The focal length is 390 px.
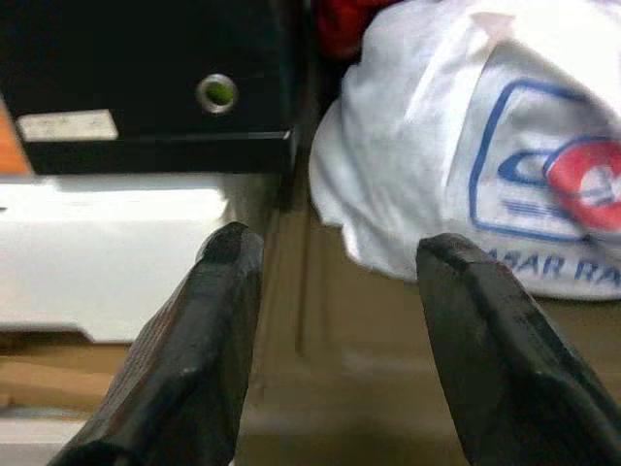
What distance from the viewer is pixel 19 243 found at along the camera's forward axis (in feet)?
1.133

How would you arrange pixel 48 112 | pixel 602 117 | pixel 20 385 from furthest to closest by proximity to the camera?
pixel 20 385 > pixel 48 112 > pixel 602 117

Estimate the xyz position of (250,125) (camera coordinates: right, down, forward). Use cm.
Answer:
(-4.4, -7.4, 28.4)

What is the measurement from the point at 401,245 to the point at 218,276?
0.244 meters

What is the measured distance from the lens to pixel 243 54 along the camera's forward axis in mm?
259

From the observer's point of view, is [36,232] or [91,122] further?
[36,232]

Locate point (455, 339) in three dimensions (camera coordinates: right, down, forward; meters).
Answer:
(0.029, 0.022, 0.078)

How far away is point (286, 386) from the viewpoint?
0.699 feet

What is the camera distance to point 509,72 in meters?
0.246

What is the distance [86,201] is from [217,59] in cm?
17.7

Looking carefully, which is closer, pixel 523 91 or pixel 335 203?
pixel 523 91

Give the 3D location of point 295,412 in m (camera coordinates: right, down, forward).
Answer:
(-0.008, 0.095, 0.202)

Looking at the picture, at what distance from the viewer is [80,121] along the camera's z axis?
28.9cm

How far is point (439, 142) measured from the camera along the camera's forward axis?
0.262 m

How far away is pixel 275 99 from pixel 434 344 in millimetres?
222

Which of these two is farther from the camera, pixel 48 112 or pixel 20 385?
pixel 20 385

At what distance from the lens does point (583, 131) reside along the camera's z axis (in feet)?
0.781

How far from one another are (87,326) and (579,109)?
45.8cm

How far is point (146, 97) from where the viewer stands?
0.905 feet

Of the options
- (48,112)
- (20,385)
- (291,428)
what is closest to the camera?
(291,428)

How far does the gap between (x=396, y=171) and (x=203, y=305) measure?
0.242 m

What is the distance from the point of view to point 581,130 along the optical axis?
23.8 cm

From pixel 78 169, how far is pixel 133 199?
47 millimetres
